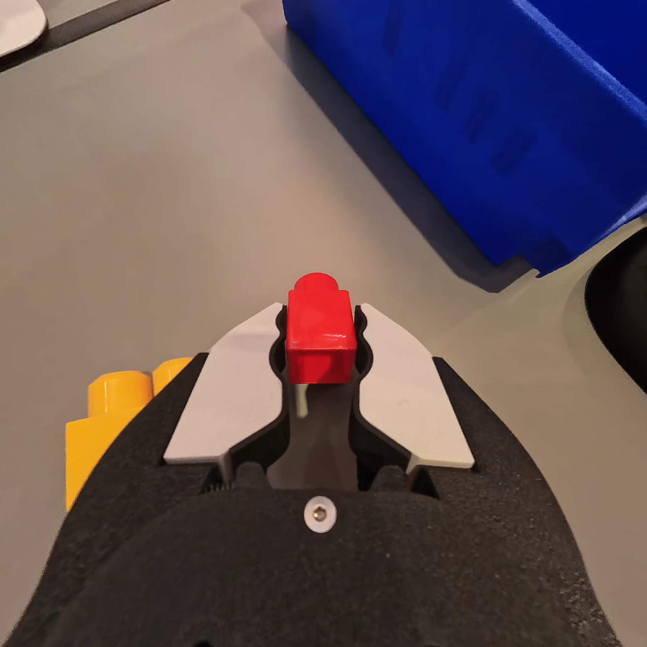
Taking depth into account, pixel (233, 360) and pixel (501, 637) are 0.082 m apart.
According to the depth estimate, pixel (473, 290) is 0.178 m from the camera.
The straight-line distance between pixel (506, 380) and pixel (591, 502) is 0.076 m.
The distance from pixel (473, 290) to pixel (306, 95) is 0.194 m.
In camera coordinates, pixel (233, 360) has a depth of 0.090 m.
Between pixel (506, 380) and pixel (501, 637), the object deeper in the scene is pixel (506, 380).
